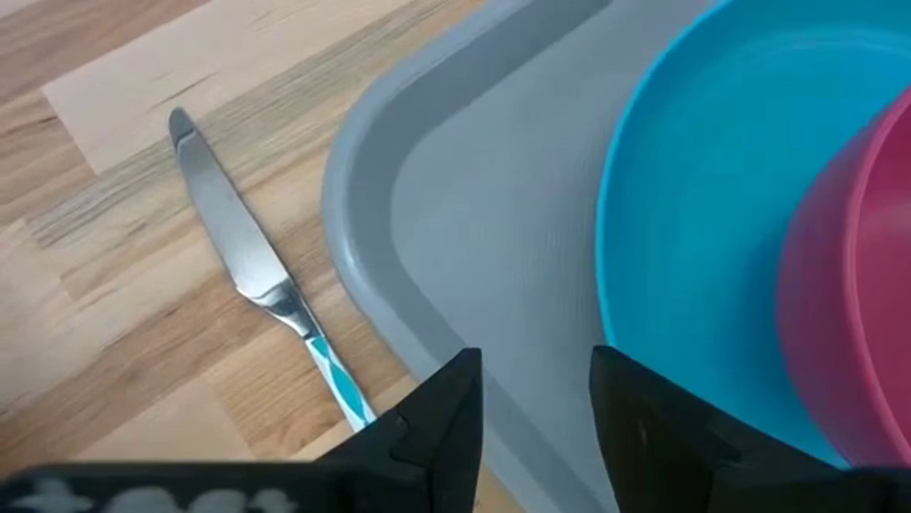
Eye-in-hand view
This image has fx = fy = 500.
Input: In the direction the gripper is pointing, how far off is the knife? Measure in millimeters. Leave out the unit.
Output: 83
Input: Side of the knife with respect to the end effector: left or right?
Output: left
